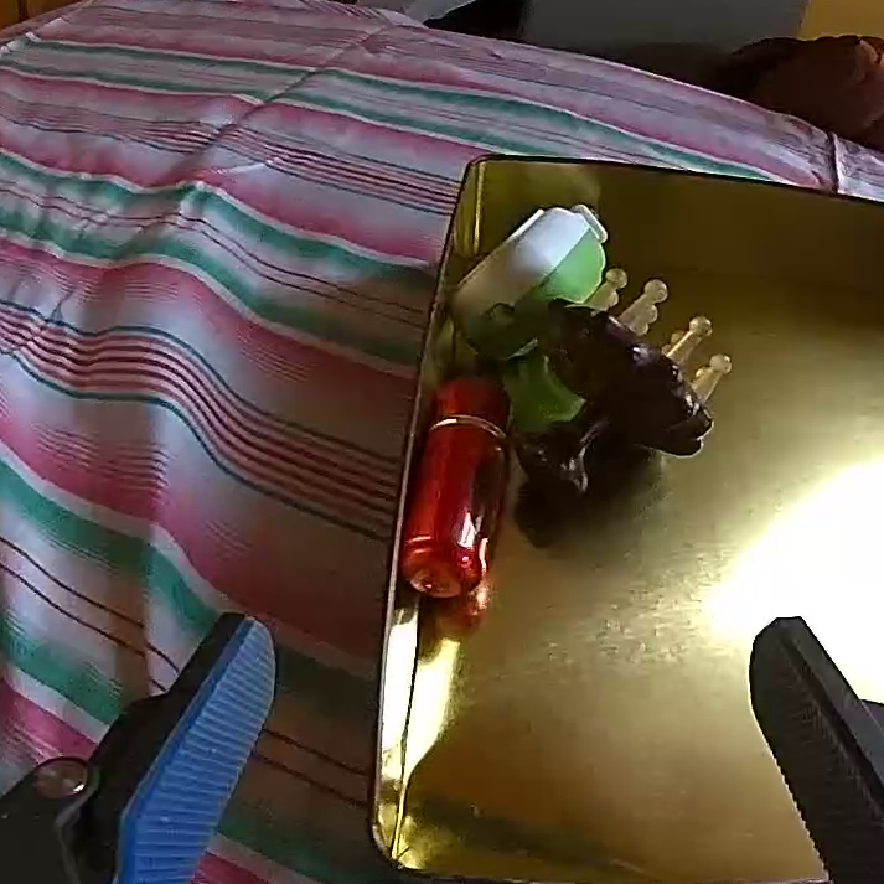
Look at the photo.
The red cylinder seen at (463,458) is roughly 2.7 cm across.
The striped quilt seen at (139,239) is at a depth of 32.1 cm.
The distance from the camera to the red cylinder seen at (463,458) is 22.1 cm.
